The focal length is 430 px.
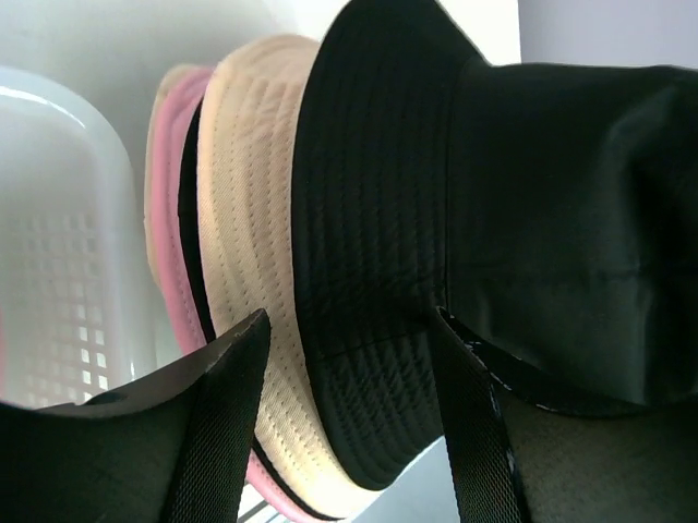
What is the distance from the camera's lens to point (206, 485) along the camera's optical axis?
0.281ft

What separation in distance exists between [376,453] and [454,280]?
0.258 ft

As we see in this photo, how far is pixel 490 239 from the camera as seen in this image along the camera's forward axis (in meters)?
0.156

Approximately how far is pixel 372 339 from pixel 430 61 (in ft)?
0.367

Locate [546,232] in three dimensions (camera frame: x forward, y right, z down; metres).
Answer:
(0.153, 0.072, -0.012)

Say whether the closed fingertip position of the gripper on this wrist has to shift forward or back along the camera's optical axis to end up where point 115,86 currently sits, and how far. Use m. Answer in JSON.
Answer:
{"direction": "forward", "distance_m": 0.105}

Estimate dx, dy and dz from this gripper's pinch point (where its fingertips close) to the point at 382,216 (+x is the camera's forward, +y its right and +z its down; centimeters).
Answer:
(0.4, 1.4, -3.6)

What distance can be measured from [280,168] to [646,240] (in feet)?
0.443

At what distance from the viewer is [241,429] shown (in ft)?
0.365

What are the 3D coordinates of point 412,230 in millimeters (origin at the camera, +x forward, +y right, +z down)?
(155, 23, -13)

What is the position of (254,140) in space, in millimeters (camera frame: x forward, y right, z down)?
(151, -34, -46)

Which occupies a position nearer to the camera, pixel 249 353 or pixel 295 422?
pixel 249 353

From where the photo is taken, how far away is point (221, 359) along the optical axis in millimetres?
97

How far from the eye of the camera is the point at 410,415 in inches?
6.70

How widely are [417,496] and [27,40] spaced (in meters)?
0.574

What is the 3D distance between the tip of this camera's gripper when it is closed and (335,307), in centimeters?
0.5

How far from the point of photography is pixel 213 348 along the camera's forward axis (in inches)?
4.16

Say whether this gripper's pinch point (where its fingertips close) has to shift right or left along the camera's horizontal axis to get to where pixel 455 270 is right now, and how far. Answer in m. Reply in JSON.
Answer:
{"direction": "right", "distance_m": 0.041}

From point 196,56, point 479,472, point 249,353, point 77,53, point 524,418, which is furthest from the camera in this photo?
point 196,56

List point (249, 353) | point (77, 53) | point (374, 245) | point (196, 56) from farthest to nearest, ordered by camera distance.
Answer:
point (196, 56) → point (77, 53) → point (374, 245) → point (249, 353)

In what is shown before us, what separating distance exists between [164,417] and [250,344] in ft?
0.175

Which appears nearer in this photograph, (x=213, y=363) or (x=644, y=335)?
(x=213, y=363)

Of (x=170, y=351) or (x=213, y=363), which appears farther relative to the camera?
(x=170, y=351)

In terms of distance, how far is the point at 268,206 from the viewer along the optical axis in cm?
14.9

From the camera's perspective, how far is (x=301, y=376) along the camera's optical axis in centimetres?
15.3

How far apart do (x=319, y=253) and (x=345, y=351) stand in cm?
3.6

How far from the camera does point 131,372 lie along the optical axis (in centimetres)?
24.7
